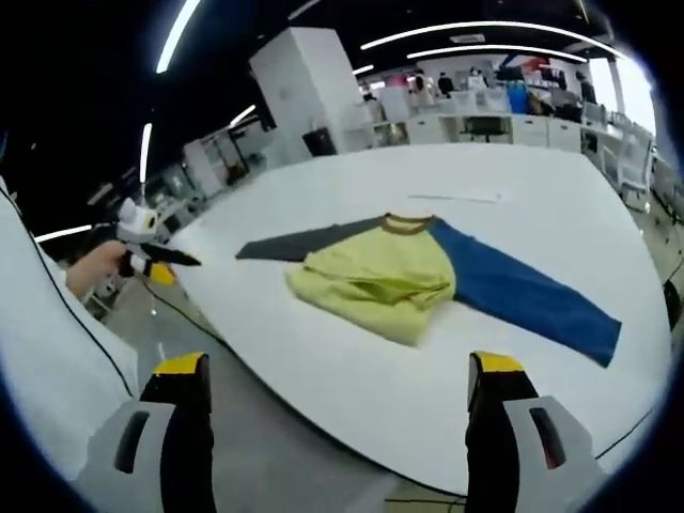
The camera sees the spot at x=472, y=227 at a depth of 41.4 cm.
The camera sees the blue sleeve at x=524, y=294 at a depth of 25.1 cm.
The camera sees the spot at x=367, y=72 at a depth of 491.3 cm.
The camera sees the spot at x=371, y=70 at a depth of 483.7 cm.
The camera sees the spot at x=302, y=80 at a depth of 232.7 cm.
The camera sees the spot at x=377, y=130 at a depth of 311.5 cm.
